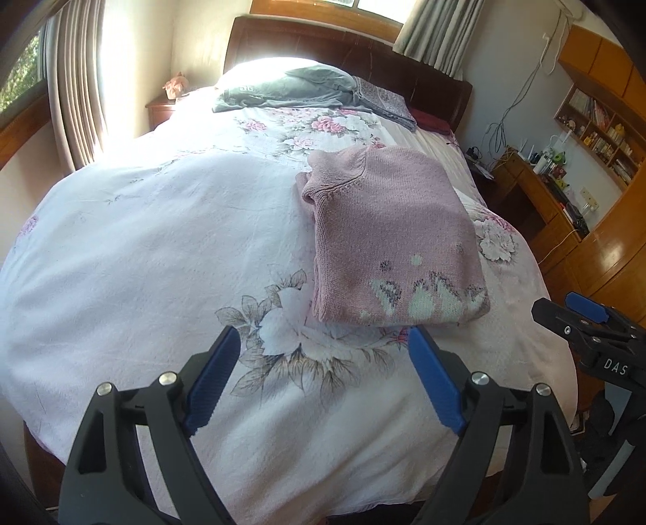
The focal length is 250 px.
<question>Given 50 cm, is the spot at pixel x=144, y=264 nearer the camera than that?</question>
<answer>Yes.</answer>
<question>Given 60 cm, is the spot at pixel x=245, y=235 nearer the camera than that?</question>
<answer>Yes.</answer>
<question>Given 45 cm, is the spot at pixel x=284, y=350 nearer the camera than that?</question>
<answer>Yes.</answer>
